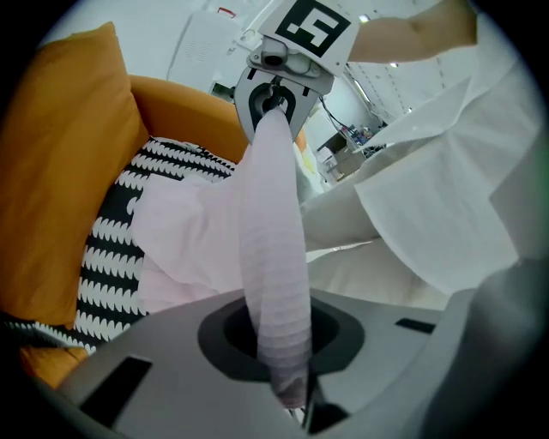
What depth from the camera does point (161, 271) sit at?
0.557 ft

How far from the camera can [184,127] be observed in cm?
26.0

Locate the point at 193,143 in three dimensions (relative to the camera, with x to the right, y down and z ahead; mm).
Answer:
(-235, -225, 307)

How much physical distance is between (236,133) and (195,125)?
11.5 centimetres

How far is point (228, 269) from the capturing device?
0.822ft

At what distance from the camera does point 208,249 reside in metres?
0.24

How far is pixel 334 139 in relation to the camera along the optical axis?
2.06m

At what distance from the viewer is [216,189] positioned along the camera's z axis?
300 millimetres

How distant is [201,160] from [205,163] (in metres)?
0.01

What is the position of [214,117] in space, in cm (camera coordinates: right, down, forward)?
(-15.5, -26.8, 26.2)

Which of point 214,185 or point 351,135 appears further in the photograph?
point 351,135

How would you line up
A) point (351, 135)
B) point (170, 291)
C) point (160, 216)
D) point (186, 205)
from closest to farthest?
point (170, 291)
point (160, 216)
point (186, 205)
point (351, 135)

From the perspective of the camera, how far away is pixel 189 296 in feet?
0.60

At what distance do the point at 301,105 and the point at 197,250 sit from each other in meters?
0.29

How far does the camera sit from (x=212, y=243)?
24.8cm

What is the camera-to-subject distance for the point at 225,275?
0.790 feet

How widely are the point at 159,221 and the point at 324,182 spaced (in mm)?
1886

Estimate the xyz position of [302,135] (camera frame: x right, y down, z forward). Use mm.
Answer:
(229, -701, 928)

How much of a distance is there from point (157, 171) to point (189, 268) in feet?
0.76

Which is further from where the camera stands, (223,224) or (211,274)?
(223,224)

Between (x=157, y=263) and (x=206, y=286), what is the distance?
9.6cm

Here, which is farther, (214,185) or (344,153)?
(344,153)

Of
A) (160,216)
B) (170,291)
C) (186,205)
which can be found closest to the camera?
(170,291)
